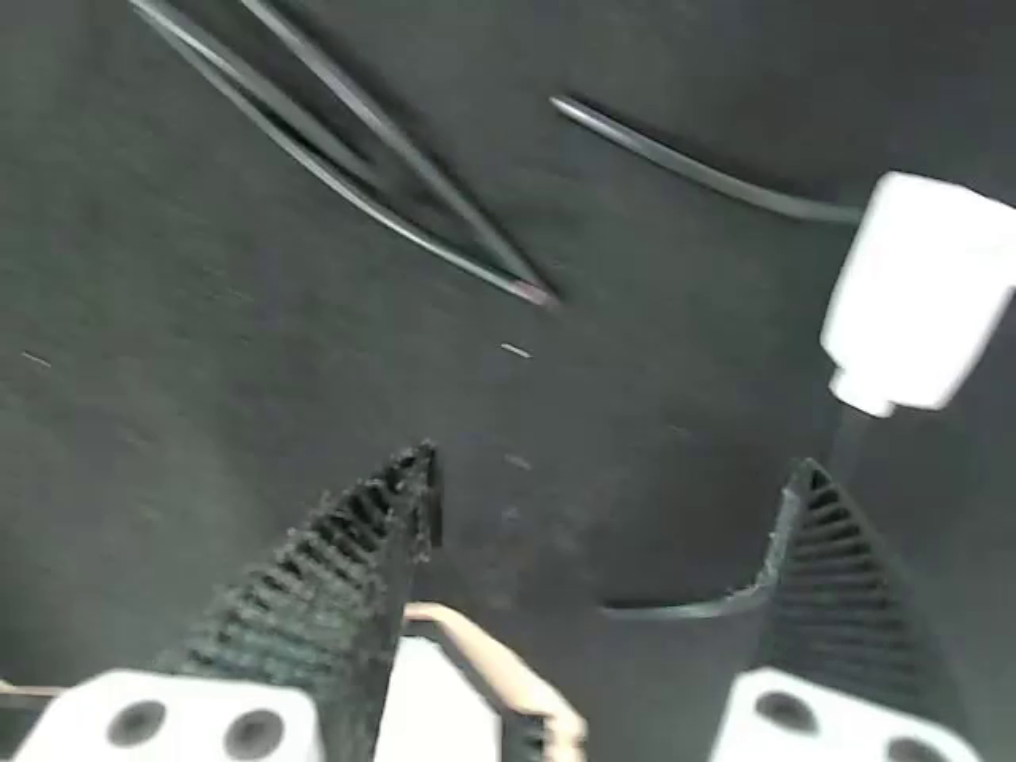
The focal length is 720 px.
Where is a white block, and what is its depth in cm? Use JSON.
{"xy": [923, 286], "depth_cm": 18.6}
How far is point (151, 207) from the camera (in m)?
0.196
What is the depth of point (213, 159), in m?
0.189
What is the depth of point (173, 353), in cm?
21.6
